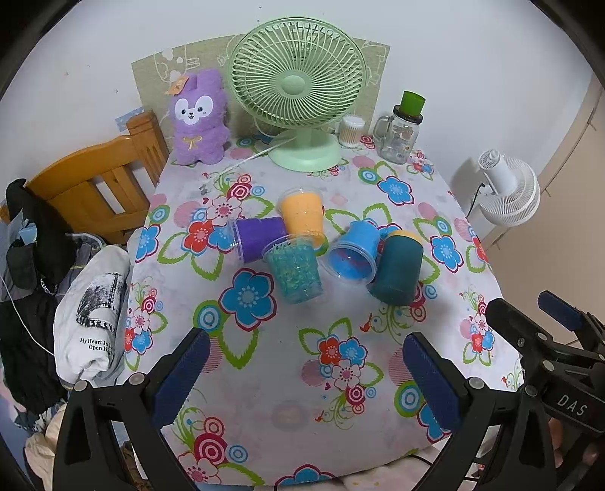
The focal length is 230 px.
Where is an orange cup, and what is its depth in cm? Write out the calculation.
Pixel: (302, 215)
Edges: (282, 219), (323, 218)
Apparent size = sqrt((323 - 282)**2 + (219 - 218)**2) = 41 px
Actual size ~ 6.2 cm
Depth = focal length * actual size / apparent size = 230 * 6.2 / 41 = 34.8 cm
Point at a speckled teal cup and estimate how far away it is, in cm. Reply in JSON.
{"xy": [297, 270], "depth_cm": 29.6}
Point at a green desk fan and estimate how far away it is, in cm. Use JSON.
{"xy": [300, 94], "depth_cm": 28.0}
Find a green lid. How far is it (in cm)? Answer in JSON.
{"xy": [413, 104], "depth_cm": 37.7}
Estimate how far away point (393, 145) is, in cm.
47.2
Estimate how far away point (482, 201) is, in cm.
65.3
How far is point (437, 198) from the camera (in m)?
0.470
